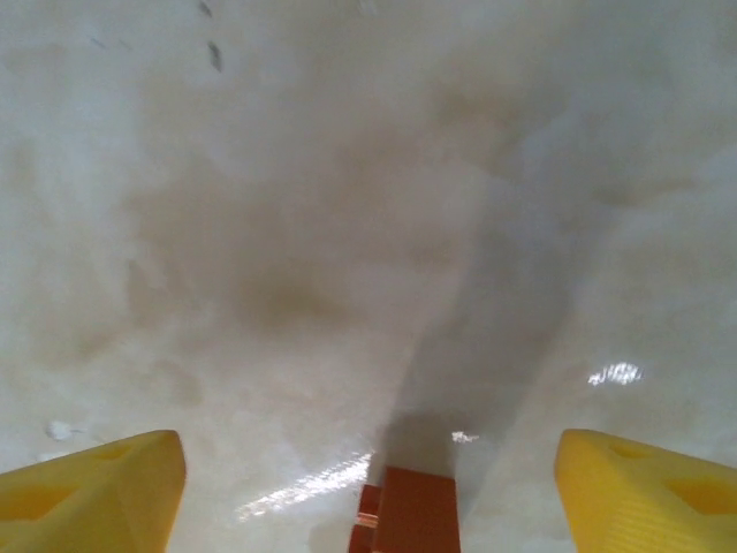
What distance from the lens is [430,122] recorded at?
0.111 metres

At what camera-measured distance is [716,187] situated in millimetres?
104

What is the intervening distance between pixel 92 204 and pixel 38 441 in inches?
3.09

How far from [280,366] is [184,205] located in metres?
0.051

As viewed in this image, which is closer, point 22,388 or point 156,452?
point 156,452

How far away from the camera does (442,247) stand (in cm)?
11.5

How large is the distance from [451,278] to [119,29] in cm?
10.9

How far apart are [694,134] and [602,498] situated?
0.274 ft

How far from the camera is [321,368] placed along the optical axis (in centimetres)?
12.5

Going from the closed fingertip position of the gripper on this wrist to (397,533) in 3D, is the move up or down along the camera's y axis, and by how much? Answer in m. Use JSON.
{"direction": "down", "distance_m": 0.022}

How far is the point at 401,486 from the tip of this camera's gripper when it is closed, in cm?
3.1

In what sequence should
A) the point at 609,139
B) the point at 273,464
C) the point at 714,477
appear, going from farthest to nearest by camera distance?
the point at 273,464, the point at 609,139, the point at 714,477

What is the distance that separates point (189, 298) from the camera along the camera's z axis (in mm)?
127

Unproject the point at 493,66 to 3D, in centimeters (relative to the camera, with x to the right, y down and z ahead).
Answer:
(3.0, -5.1, 10.7)

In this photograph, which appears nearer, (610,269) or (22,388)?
(610,269)

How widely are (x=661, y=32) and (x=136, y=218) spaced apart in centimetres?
13.9

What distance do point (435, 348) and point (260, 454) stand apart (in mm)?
60

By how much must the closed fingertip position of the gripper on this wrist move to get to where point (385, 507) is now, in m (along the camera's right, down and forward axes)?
(0.003, 0.020, 0.016)

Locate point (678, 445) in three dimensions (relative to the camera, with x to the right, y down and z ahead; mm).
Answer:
(79, 42, 114)

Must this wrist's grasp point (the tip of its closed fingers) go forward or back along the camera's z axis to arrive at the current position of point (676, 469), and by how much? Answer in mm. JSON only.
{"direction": "back", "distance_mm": 21}

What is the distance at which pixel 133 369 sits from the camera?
133mm

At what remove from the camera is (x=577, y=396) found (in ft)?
0.380

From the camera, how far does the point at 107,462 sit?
75 mm

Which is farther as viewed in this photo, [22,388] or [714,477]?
[22,388]

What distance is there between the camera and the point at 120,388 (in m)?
0.135

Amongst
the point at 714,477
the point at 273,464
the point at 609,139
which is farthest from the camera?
the point at 273,464

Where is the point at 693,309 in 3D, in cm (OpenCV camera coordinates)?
(7.9, 0.7, 10.9)
